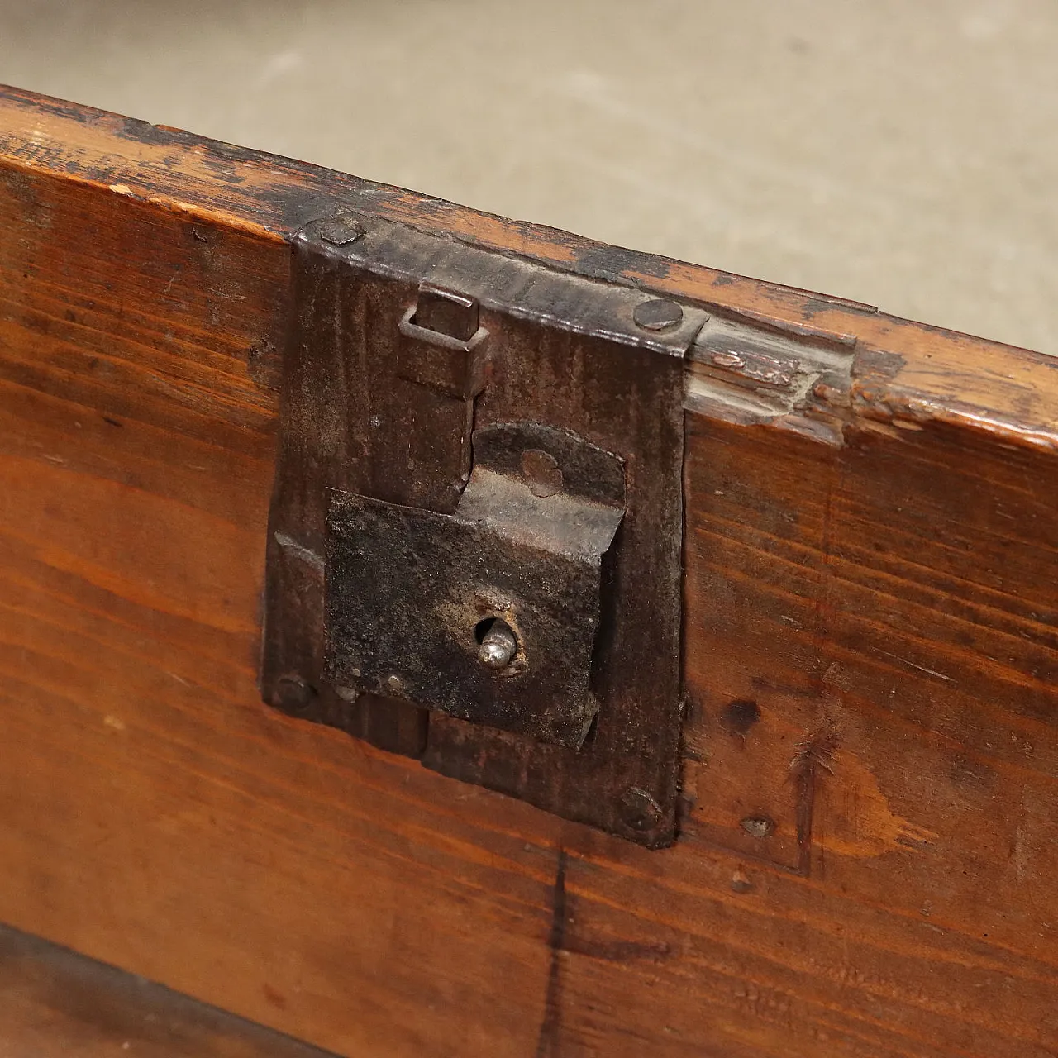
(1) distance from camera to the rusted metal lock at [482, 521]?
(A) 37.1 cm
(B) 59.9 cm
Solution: B
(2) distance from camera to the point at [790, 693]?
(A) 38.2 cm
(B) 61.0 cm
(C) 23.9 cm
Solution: B
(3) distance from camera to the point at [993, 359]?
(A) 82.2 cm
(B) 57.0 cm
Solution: B
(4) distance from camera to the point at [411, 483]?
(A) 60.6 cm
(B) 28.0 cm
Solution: A
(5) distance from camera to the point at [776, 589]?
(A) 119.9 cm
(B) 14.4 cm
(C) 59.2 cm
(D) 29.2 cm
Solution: C
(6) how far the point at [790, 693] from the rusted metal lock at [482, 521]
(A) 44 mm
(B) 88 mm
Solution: B
